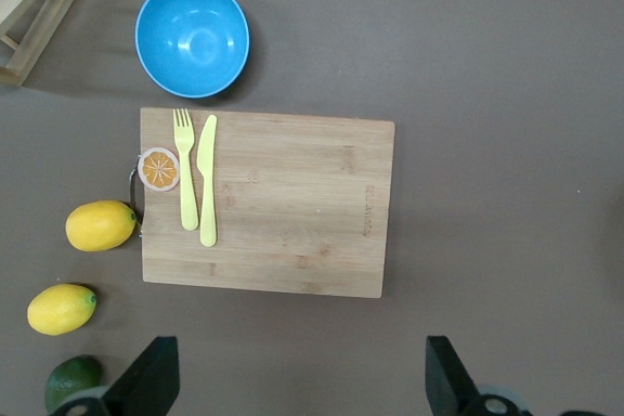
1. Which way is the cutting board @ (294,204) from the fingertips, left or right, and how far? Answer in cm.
Should be 3.7 cm left.
